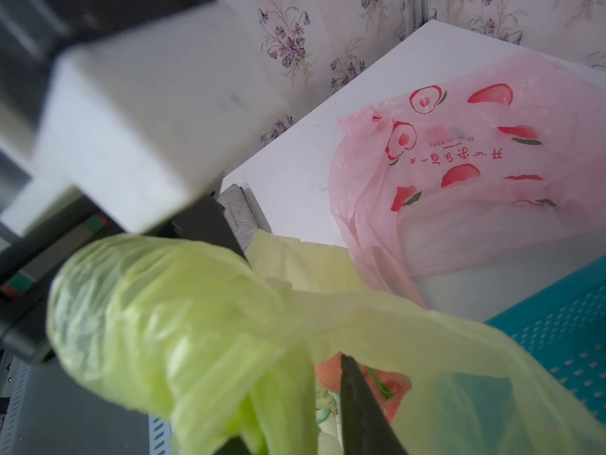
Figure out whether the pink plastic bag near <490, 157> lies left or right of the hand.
right

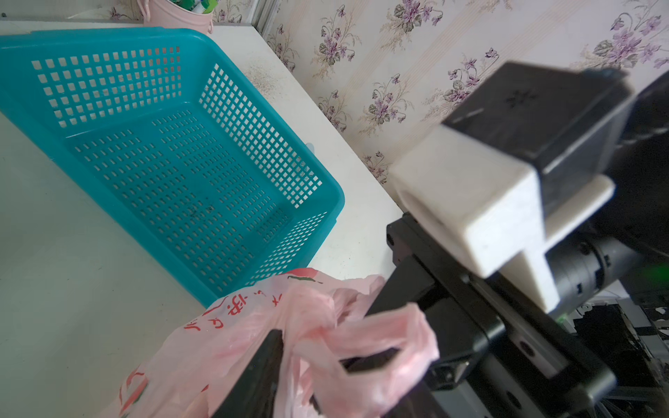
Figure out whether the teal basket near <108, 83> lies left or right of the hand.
left

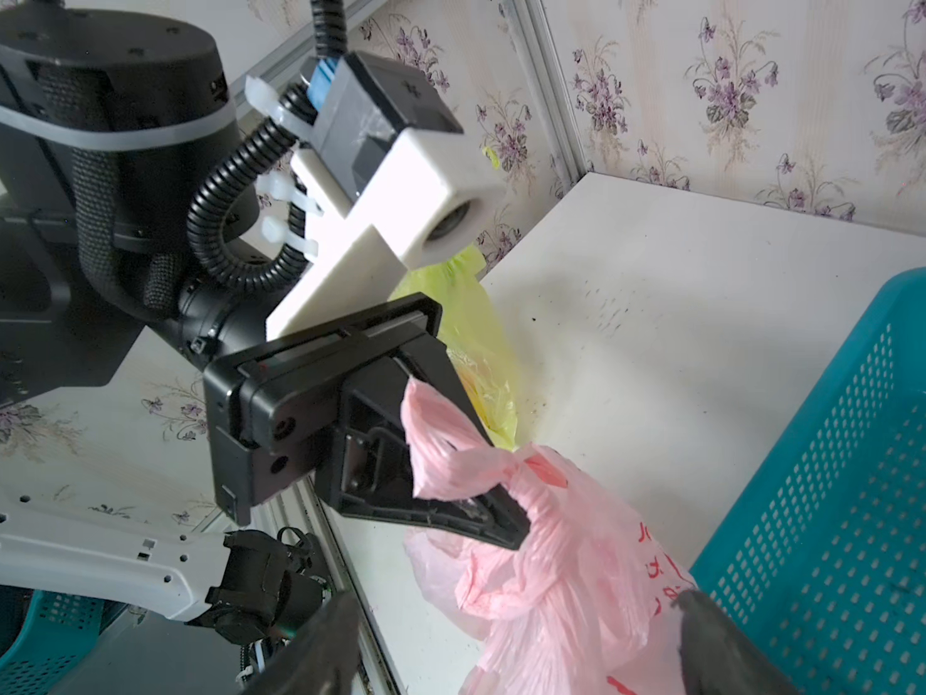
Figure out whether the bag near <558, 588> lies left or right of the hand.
right

